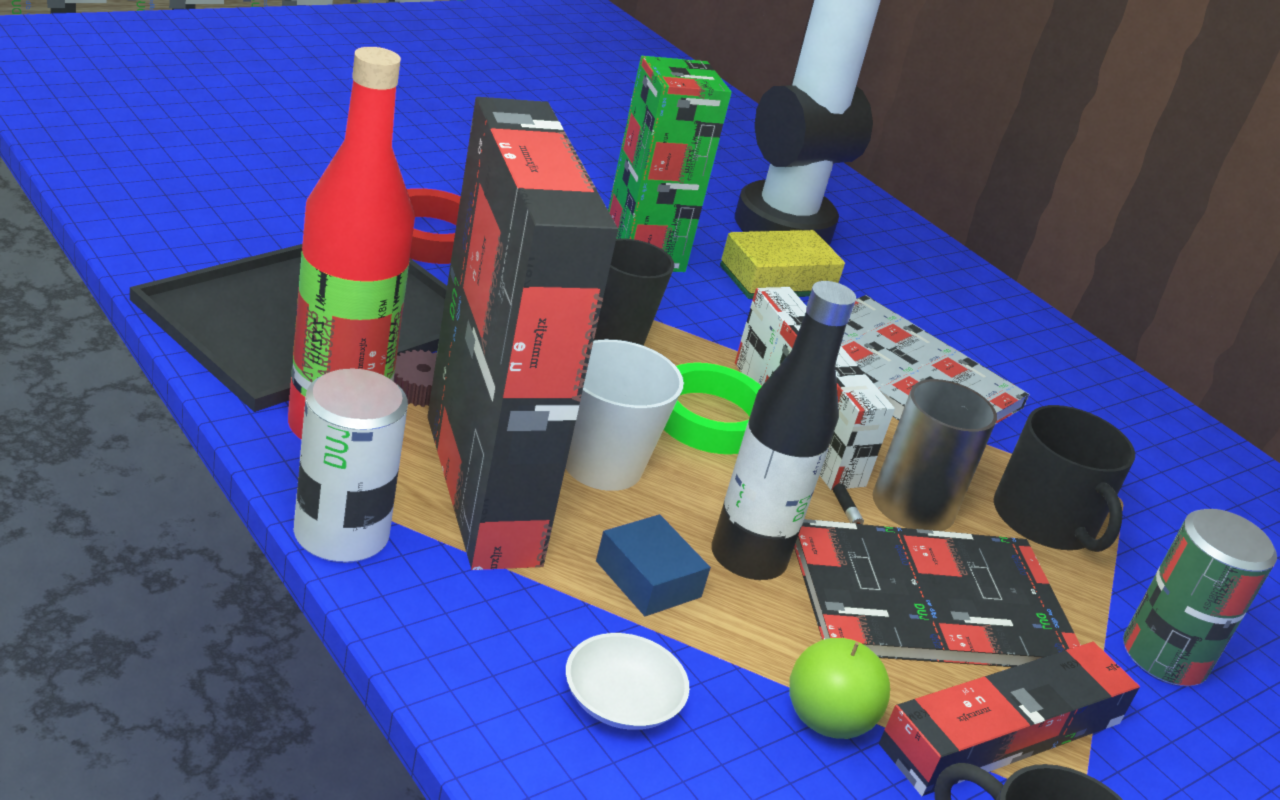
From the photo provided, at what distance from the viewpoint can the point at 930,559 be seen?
3.621 ft

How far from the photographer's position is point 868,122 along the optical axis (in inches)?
58.12

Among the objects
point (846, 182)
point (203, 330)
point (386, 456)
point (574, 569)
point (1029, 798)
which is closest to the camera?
point (1029, 798)

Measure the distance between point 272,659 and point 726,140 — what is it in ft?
3.038

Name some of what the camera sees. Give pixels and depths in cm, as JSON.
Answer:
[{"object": "bowl", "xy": [627, 681], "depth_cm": 94.2}]

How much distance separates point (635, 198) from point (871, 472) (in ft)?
1.180

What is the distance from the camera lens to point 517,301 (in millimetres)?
891

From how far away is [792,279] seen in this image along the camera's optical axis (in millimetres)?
1420

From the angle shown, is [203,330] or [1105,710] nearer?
[1105,710]

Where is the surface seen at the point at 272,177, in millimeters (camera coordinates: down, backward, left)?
(-220, -1419, 363)

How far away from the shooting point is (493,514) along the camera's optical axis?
0.980 m

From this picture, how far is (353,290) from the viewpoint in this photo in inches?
39.62

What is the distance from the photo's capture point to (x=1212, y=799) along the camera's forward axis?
0.970m

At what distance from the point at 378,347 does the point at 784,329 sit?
1.186 ft

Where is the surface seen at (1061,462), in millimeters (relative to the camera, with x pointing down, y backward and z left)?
(49, -1132, -332)

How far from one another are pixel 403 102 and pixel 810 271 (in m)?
0.527

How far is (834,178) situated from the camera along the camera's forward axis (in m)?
1.702
